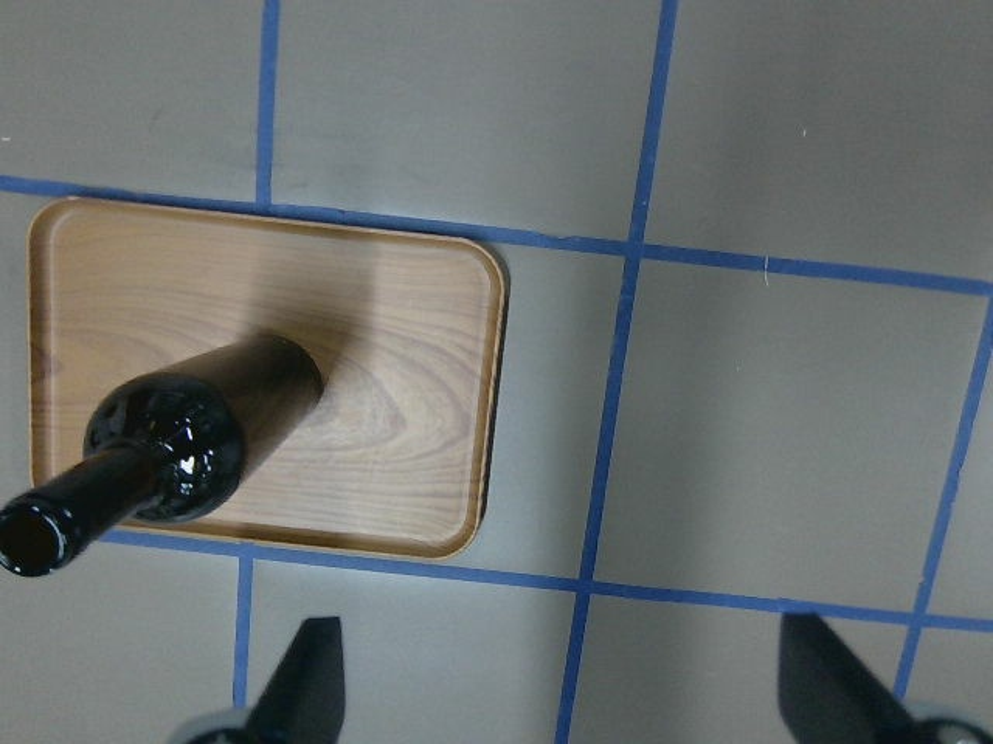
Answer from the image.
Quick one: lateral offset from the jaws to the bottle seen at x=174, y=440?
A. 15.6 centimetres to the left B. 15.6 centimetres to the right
A. 15.6 centimetres to the left
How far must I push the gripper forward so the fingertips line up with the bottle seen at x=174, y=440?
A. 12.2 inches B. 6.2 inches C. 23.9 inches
B. 6.2 inches
